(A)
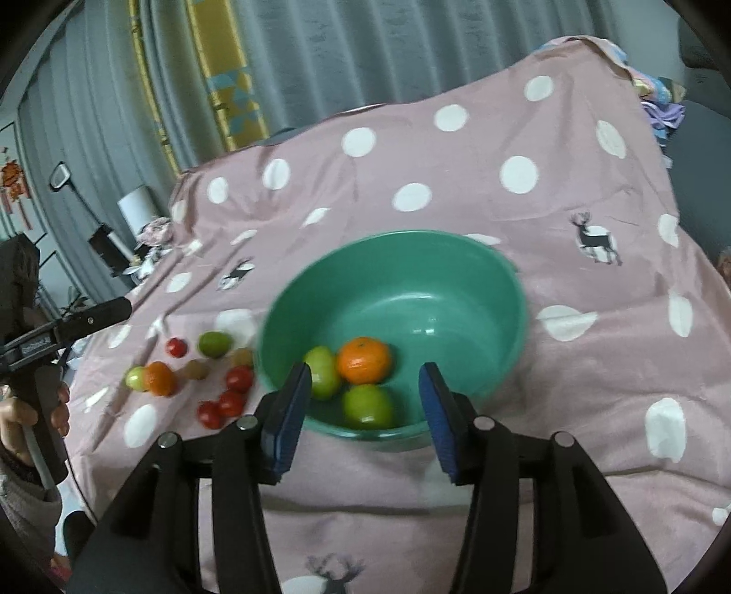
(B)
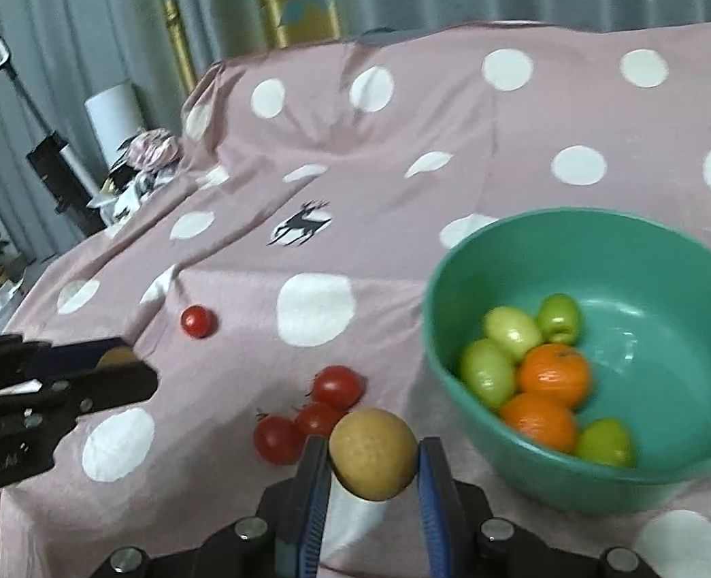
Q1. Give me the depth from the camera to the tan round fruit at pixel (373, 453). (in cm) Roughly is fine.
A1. 10 centimeters.

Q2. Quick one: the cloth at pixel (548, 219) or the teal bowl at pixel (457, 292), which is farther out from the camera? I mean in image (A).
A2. The cloth.

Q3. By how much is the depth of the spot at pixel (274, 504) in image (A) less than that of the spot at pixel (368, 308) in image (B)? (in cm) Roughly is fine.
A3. 16 centimeters.

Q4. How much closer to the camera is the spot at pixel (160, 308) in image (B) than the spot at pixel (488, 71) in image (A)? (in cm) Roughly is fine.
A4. 28 centimeters.

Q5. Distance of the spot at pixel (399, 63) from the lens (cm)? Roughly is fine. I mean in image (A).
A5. 70 centimeters.

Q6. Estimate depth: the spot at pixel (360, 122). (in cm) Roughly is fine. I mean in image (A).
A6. 52 centimeters.

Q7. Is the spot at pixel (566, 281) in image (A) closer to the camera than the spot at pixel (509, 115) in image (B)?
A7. Yes.

